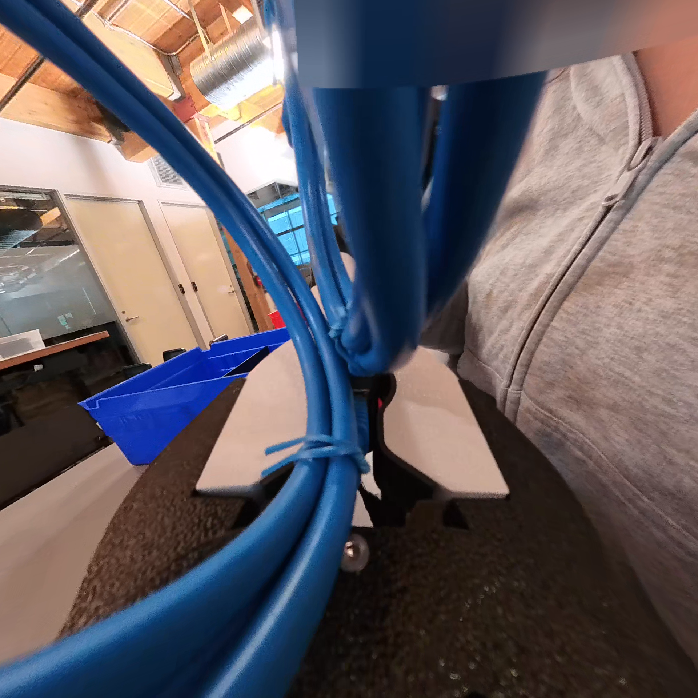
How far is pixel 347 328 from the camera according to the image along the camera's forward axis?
0.07m

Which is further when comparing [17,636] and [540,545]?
[17,636]

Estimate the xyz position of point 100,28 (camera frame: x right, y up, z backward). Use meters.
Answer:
(-2.173, 2.799, -2.560)

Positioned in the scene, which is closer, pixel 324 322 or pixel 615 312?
pixel 324 322

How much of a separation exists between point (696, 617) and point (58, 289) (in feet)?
15.13

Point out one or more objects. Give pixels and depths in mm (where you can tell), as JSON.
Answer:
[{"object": "blue cords", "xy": [264, 264]}, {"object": "blue bin", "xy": [170, 393], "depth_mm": 313}]

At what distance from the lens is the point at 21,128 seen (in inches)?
119.90

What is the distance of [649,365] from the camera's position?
0.381 ft

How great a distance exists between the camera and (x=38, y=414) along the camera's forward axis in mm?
3006

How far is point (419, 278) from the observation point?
0.05 meters

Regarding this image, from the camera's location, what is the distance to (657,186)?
120mm

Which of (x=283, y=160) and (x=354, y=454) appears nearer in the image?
(x=354, y=454)

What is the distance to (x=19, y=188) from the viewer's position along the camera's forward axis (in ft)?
9.80

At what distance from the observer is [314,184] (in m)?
0.08

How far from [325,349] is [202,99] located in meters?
4.55

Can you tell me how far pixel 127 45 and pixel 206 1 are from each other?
2.824 ft

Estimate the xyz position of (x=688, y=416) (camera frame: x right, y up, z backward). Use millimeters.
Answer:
(122, -24, -106)

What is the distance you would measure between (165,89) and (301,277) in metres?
4.50
